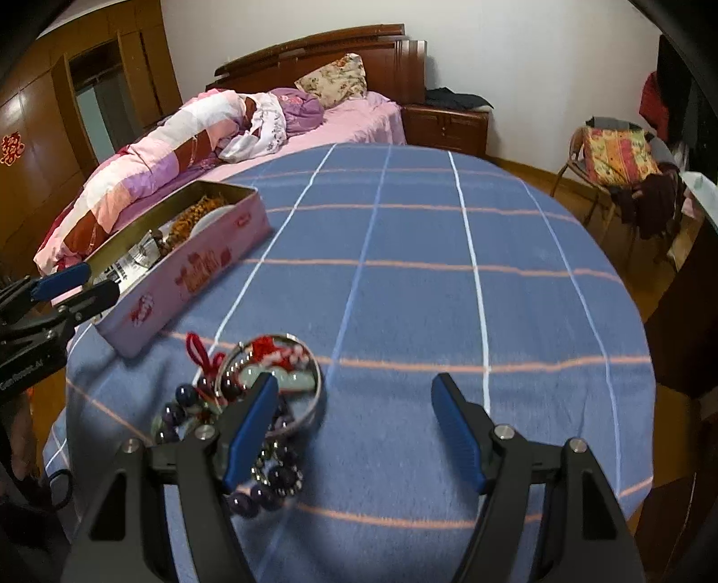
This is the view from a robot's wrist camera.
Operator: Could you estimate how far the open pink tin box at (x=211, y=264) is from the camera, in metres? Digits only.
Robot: 0.222
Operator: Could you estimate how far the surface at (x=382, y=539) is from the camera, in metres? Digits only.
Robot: 0.088
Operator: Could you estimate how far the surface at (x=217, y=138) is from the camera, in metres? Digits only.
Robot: 0.880
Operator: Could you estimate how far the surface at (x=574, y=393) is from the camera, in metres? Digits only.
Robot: 0.119
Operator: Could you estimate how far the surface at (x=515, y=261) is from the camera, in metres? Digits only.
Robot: 0.205
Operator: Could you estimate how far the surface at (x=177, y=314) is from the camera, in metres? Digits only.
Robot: 0.204
